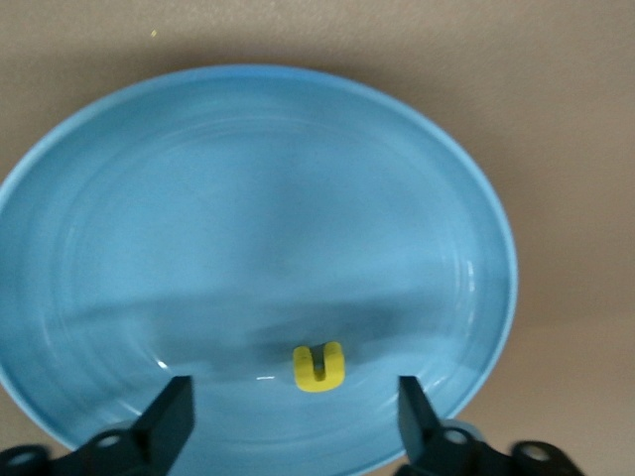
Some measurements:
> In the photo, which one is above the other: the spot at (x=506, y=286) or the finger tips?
the spot at (x=506, y=286)
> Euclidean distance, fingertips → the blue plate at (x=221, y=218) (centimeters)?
7.9cm
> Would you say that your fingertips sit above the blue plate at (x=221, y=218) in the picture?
no
